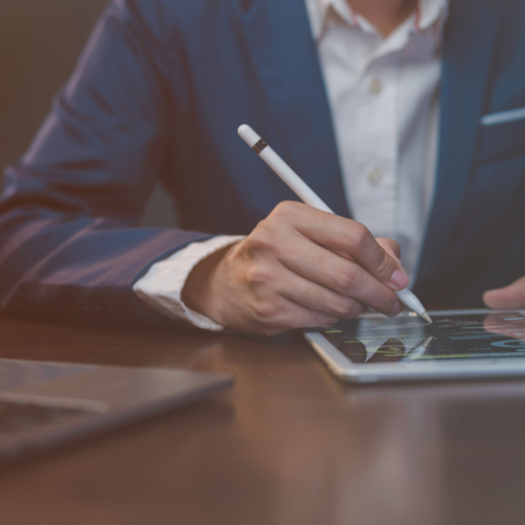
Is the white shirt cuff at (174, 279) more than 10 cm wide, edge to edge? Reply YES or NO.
NO
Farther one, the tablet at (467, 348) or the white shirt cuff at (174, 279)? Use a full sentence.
Seen from the camera, of the tablet at (467, 348) and the white shirt cuff at (174, 279) the further one is the white shirt cuff.
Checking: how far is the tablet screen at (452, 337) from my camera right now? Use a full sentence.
The distance between the camera and the tablet screen at (452, 337) comes out to 48.7 cm.
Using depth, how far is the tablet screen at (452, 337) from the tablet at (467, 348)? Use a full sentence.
The direct distance between the tablet screen at (452, 337) and the tablet at (467, 348) works out to 4.1 cm.
